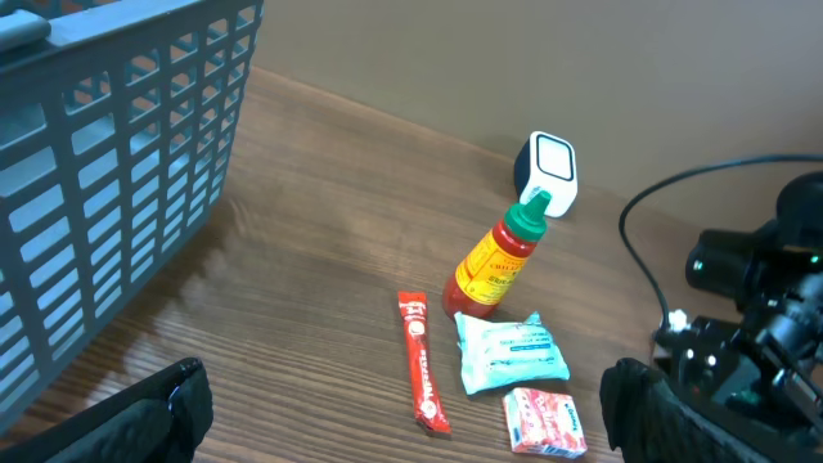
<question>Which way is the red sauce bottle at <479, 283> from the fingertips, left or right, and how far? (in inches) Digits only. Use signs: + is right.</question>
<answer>+2.8</answer>
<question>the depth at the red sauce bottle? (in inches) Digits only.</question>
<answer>17.3</answer>
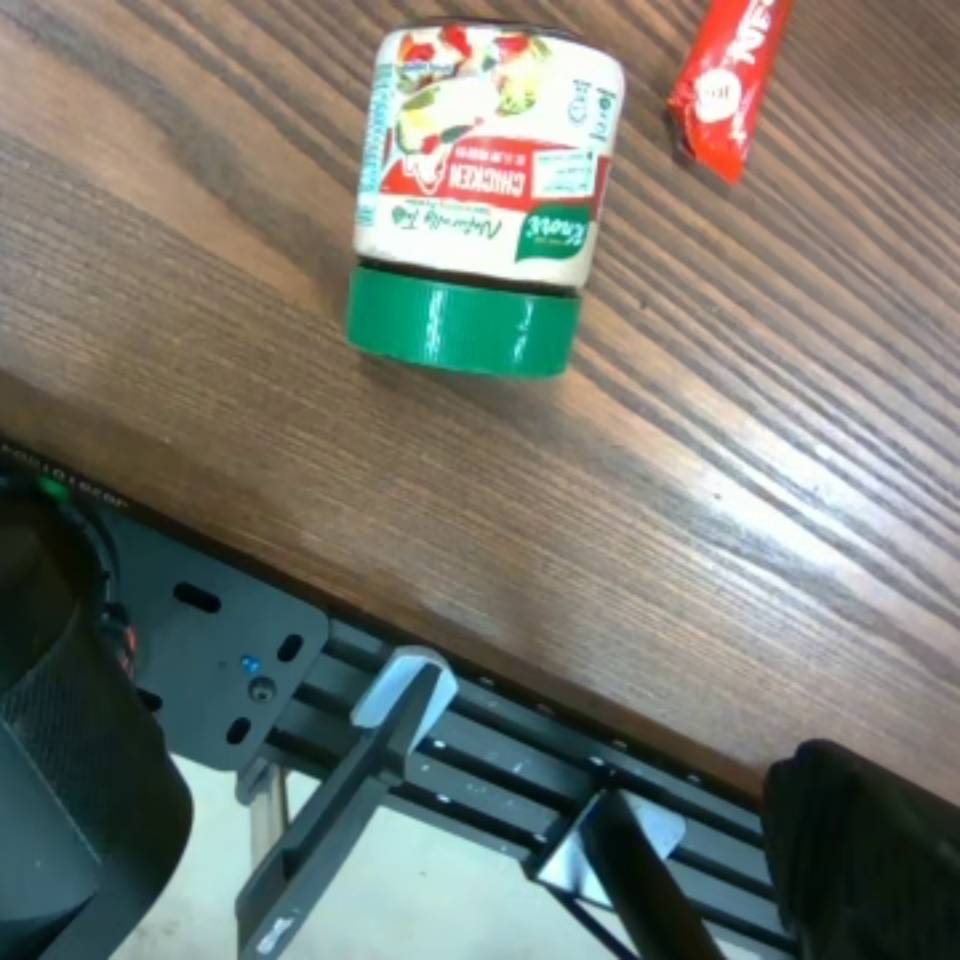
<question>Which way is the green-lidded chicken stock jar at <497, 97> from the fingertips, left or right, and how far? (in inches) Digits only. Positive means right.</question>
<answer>+1.2</answer>
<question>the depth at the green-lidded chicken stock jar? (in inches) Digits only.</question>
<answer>8.1</answer>
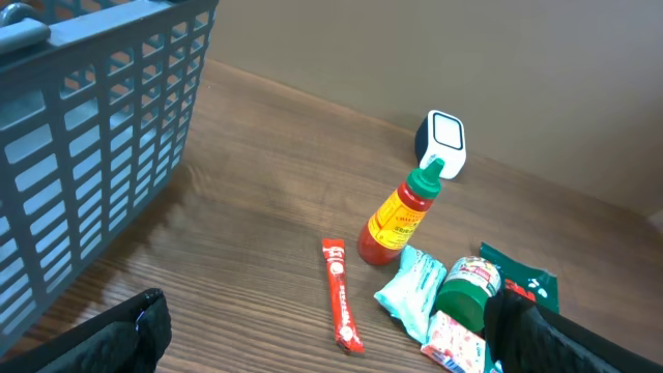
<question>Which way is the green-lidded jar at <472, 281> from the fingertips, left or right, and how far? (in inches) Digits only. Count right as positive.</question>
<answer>+7.3</answer>
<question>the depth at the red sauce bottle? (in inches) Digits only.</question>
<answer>17.1</answer>
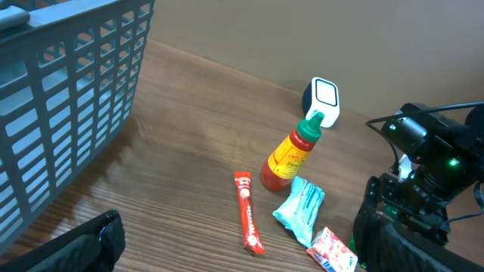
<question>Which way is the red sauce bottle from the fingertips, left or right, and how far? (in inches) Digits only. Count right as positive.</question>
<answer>+2.9</answer>
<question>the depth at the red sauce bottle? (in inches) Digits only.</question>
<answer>17.1</answer>
